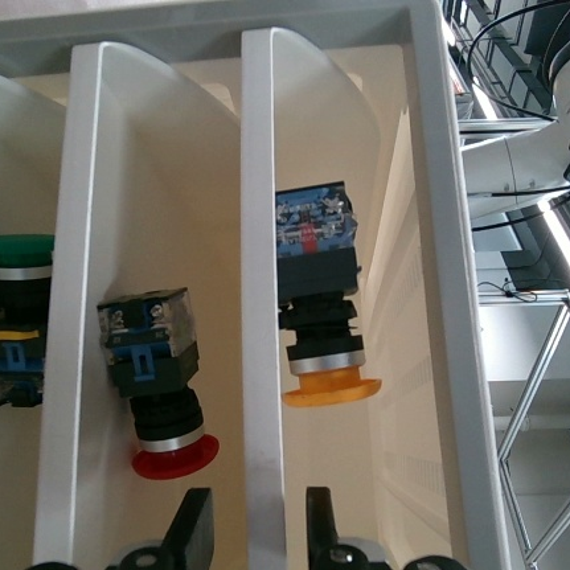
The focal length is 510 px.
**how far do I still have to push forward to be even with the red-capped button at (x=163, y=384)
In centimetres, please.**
4.2cm.

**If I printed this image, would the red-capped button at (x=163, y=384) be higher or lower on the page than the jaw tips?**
Higher.

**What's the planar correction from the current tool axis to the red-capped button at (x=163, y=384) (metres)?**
0.041m left, then 0.035m up.

